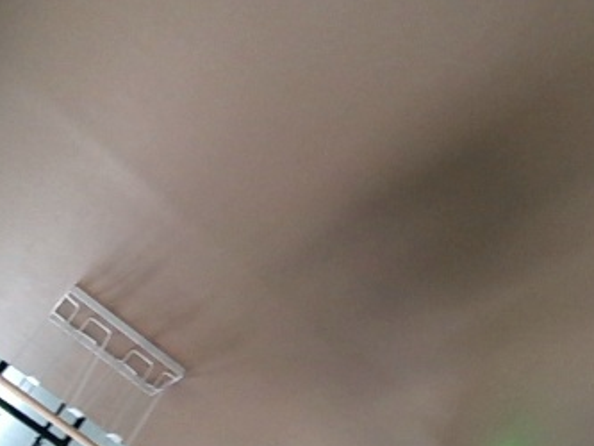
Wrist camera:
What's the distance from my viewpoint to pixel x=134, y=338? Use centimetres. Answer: I'd say 109.0 centimetres.
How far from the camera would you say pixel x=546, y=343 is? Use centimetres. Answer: Somewhere near 74.5 centimetres.
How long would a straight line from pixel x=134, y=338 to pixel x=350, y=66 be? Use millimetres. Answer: About 649 millimetres apart.
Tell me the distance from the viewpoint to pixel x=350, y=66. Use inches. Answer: I'd say 24.3 inches.
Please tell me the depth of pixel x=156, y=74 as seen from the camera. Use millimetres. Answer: Depth: 710 millimetres.
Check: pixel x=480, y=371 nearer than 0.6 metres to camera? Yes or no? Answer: No.
